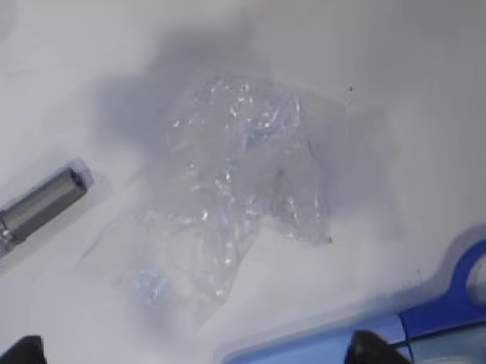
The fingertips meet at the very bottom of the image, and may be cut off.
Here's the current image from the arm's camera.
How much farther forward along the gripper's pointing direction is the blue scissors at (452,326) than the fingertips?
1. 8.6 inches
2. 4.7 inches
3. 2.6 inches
3. 2.6 inches
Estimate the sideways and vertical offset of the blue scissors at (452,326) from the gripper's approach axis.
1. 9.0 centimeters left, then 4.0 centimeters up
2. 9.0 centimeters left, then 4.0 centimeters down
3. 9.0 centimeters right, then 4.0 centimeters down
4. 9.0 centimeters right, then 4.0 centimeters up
3. 9.0 centimeters right, then 4.0 centimeters down
